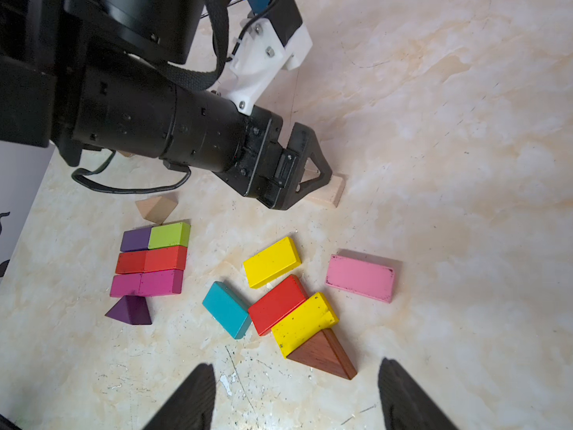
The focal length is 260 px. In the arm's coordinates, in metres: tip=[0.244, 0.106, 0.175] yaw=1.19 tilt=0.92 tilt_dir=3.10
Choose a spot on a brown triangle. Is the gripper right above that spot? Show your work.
Brown triangle: at (321, 353)
Spot straight below the gripper: (371, 356)
Offset right in the picture ≈ -0.038 m
Offset up in the picture ≈ 0.002 m
Picture right, in the arm's axes = (cos(yaw), sin(yaw)) = (cos(1.19), sin(1.19)) = (0.372, 0.928)
Picture up, in the arm's axes = (-sin(yaw), cos(yaw)) = (-0.928, 0.372)
Move = offset right × picture right + offset up × picture up = -0.038 × (0.372, 0.928) + 0.002 × (-0.928, 0.372) = (-0.016, -0.035) m
Target = tip + move = (0.244, 0.106) + (-0.016, -0.035) = (0.228, 0.071) m
Distance to move = √((-0.016)² + (-0.035)²) = 0.038 m
Lined up (within 0.02 m)? 0.038 ≥ 0.02, so no
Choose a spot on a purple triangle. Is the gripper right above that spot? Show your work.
Purple triangle: at (128, 310)
Spot straight below the gripper: (371, 356)
Offset right in the picture ≈ -0.290 m
Offset up in the picture ≈ 0.042 m
Picture right, in the arm's axes = (cos(yaw), sin(yaw)) = (cos(1.19), sin(1.19)) = (0.372, 0.928)
Picture up, in the arm's axes = (-sin(yaw), cos(yaw)) = (-0.928, 0.372)
Move = offset right × picture right + offset up × picture up = -0.290 × (0.372, 0.928) + 0.042 × (-0.928, 0.372) = (-0.147, -0.253) m
Target = tip + move = (0.244, 0.106) + (-0.147, -0.253) = (0.097, -0.147) m
Distance to move = √((-0.147)² + (-0.253)²) = 0.293 m
Lined up (within 0.02 m)? 0.293 ≥ 0.02, so no
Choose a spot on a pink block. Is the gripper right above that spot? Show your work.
Pink block: at (363, 278)
Spot straight below the gripper: (371, 356)
Offset right in the picture ≈ 0.002 m
Offset up in the picture ≈ 0.063 m
Picture right, in the arm's axes = (cos(yaw), sin(yaw)) = (cos(1.19), sin(1.19)) = (0.372, 0.928)
Picture up, in the arm's axes = (-sin(yaw), cos(yaw)) = (-0.928, 0.372)
Move = offset right × picture right + offset up × picture up = 0.002 × (0.372, 0.928) + 0.063 × (-0.928, 0.372) = (-0.058, 0.025) m
Target = tip + move = (0.244, 0.106) + (-0.058, 0.025) = (0.186, 0.131) m
Distance to move = √((-0.058)² + 0.025²) = 0.063 m
Lined up (within 0.02 m)? 0.063 ≥ 0.02, so no
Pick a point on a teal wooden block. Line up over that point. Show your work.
Teal wooden block: at (227, 307)
Spot straight below the gripper: (371, 356)
Offset right in the picture ≈ -0.149 m
Offset up in the picture ≈ 0.042 m
Picture right, in the arm's axes = (cos(yaw), sin(yaw)) = (cos(1.19), sin(1.19)) = (0.372, 0.928)
Picture up, in the arm's axes = (-sin(yaw), cos(yaw)) = (-0.928, 0.372)
Move = offset right × picture right + offset up × picture up = -0.149 × (0.372, 0.928) + 0.042 × (-0.928, 0.372) = (-0.094, -0.123) m
Target = tip + move = (0.244, 0.106) + (-0.094, -0.123) = (0.150, -0.017) m
Distance to move = √((-0.094)² + (-0.123)²) = 0.155 m
Already lined up (within 0.02 m)? 0.155 ≥ 0.02, so no
